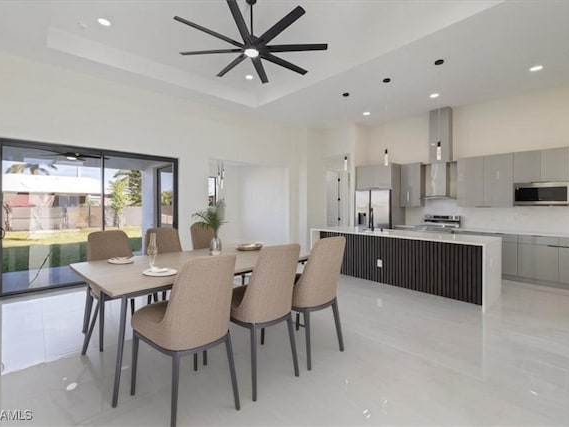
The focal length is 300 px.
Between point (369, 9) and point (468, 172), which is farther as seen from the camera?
point (468, 172)

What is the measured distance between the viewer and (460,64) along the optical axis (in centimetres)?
385

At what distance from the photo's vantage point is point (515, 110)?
5.09 meters

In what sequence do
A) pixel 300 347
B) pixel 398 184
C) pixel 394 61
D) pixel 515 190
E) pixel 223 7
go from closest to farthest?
pixel 300 347 < pixel 223 7 < pixel 394 61 < pixel 515 190 < pixel 398 184

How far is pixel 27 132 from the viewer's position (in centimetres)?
382

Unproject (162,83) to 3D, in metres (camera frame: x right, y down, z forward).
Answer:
(-1.84, -1.96, 4.49)

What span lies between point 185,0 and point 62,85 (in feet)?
7.65

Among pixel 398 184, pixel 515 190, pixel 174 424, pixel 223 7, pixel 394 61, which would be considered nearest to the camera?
pixel 174 424

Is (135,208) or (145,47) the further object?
(135,208)

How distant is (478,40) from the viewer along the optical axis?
326 cm

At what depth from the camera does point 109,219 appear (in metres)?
4.72

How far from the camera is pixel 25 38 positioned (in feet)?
11.0

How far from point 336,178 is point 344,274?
4161 millimetres

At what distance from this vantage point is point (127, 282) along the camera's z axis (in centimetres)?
187

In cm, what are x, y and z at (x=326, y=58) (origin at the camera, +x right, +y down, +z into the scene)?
(59, -218, 421)

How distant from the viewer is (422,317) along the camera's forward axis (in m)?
3.30

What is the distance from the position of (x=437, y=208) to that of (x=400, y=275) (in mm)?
2379

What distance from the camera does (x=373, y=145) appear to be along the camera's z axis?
23.1 feet

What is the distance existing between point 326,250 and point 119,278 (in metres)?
1.48

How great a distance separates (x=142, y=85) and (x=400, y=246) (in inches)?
180

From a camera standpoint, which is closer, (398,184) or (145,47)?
(145,47)

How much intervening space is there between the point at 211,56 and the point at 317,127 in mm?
3416

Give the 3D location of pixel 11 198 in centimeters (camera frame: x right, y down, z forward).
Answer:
(-356, -20, 388)
